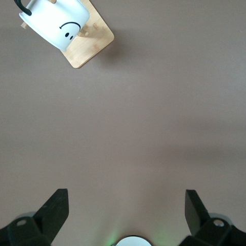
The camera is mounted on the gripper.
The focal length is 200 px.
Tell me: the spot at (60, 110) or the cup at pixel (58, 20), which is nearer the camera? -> cup at pixel (58, 20)
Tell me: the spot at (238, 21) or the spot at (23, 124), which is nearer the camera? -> spot at (238, 21)
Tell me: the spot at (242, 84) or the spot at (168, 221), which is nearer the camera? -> spot at (242, 84)
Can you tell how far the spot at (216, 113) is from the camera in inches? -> 23.9
